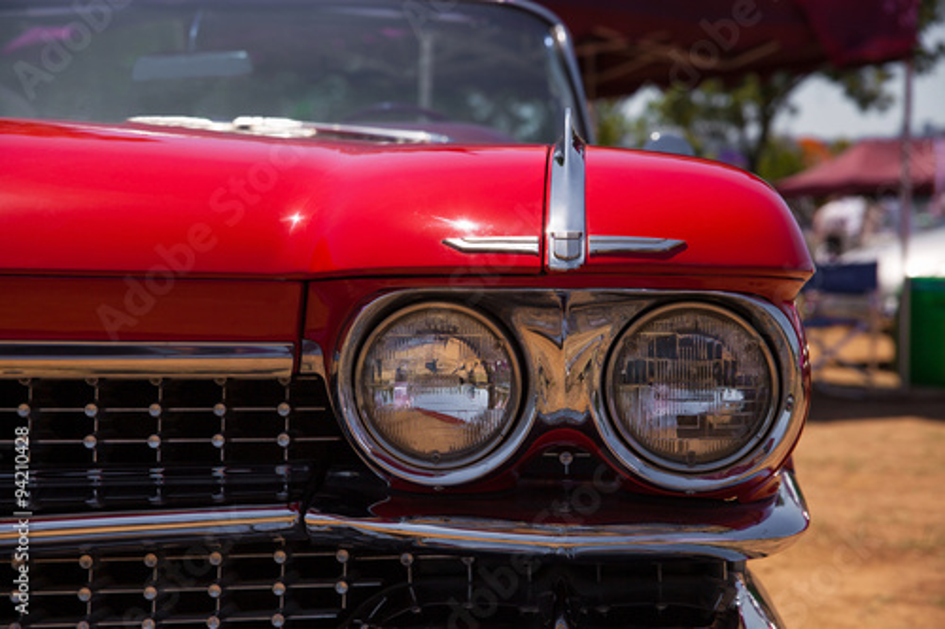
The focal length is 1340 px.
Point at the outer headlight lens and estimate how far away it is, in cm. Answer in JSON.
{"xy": [690, 388], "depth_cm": 109.1}
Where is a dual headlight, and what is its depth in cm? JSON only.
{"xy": [482, 393], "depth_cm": 109.1}
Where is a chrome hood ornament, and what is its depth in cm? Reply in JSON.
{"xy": [567, 203], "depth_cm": 106.9}
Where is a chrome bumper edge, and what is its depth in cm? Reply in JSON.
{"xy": [573, 537], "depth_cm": 107.0}
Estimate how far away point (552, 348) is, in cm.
108.2
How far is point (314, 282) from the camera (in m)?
1.094
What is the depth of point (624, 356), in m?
1.095
